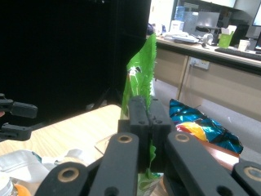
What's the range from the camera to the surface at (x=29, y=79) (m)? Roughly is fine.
1.2 m

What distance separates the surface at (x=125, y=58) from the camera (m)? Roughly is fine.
1.5 m

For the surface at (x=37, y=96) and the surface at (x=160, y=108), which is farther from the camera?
The surface at (x=37, y=96)

